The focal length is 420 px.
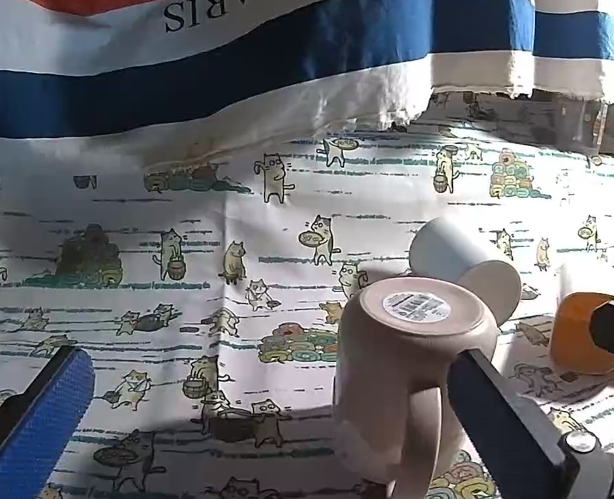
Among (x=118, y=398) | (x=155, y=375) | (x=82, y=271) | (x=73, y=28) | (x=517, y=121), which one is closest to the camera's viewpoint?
(x=118, y=398)

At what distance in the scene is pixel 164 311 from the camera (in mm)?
379

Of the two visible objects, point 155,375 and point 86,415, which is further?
point 155,375

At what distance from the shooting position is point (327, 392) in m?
0.274

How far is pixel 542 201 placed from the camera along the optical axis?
48.6cm

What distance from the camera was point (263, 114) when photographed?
319mm

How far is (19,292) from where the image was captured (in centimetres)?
36.2

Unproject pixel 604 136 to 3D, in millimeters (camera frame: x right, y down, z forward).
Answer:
(500, -177, 550)

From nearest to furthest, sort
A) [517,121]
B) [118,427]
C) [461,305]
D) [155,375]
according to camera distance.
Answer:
[461,305], [118,427], [155,375], [517,121]

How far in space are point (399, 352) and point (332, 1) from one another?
26.8 centimetres

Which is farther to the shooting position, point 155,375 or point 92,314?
point 92,314

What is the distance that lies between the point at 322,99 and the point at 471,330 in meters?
0.217

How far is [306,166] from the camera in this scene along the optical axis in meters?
0.426

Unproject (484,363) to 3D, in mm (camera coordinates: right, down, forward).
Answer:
(47, 30, 102)

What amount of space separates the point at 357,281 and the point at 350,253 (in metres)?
0.031

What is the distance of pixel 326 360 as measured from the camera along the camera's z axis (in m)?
0.312

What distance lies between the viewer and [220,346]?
32.0 cm

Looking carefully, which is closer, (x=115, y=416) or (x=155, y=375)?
(x=115, y=416)

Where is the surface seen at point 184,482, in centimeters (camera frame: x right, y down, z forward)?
(-6.2, 12.5, 19.0)

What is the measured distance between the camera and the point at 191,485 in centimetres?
19.0

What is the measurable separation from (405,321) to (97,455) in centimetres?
18.6

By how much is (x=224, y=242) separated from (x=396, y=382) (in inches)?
11.19

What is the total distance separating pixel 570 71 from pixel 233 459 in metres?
0.574
